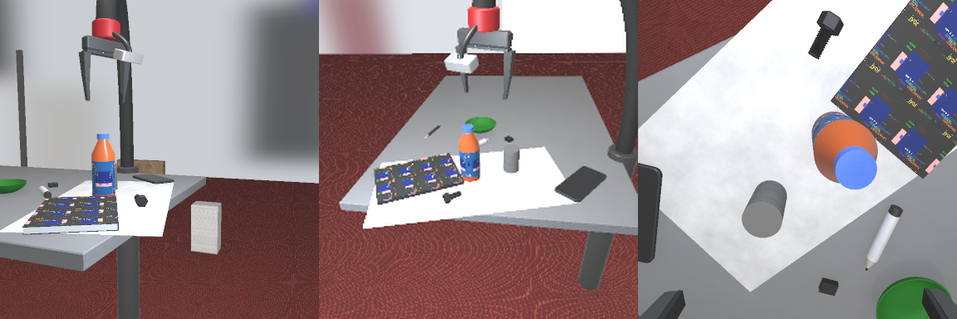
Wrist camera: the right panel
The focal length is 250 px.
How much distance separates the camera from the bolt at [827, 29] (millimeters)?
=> ~285 millimeters
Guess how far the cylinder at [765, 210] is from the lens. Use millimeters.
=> ~288 millimeters
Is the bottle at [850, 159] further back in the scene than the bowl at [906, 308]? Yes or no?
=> No
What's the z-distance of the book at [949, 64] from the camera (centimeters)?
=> ~29.3 centimeters
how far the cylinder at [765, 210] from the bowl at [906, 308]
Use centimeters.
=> ~31.6 centimeters
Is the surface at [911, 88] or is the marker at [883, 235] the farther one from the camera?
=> The marker at [883, 235]
